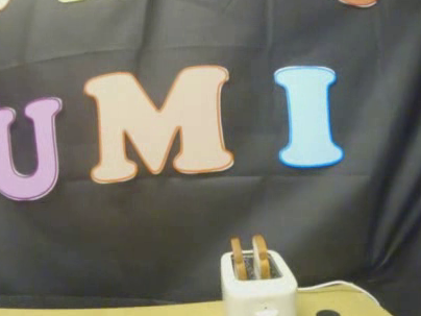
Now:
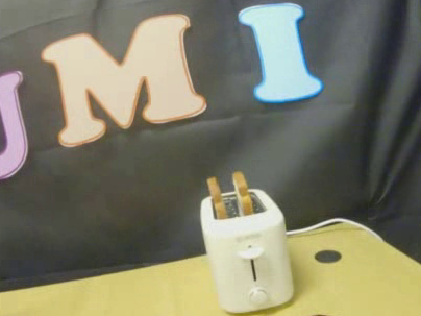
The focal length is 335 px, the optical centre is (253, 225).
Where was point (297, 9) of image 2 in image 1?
[330, 74]
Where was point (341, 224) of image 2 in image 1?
[342, 286]
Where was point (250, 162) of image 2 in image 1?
[268, 221]
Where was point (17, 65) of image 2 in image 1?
[57, 91]
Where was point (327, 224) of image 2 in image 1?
[330, 285]
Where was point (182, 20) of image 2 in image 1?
[222, 73]
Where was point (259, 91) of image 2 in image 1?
[284, 154]
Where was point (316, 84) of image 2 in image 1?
[337, 153]
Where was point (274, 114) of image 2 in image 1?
[294, 177]
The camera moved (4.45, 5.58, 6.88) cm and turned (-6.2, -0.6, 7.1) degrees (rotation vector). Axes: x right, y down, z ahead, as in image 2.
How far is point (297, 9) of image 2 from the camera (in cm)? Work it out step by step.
In image 1: (330, 74)
Lens distortion: too large to triangulate
Depth by eye ≈ 71.3 cm
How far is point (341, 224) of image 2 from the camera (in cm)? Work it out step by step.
In image 1: (342, 286)
Lens distortion: too large to triangulate
Depth by eye ≈ 83.4 cm
